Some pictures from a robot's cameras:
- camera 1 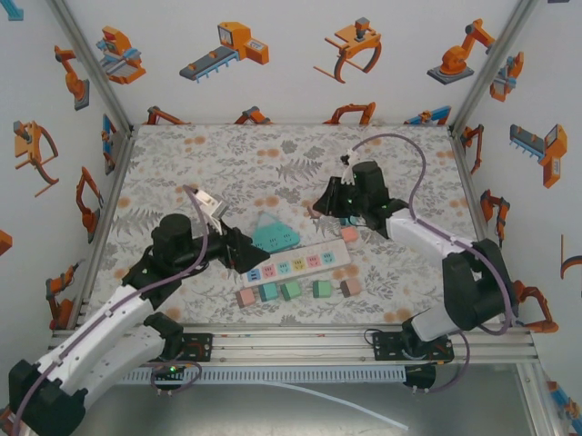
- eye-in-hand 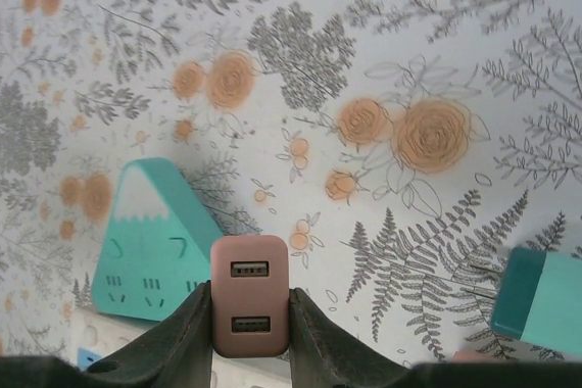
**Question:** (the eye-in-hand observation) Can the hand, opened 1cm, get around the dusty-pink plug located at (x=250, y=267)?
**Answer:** no

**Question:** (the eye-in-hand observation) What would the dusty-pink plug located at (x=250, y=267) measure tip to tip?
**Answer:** 3.9cm

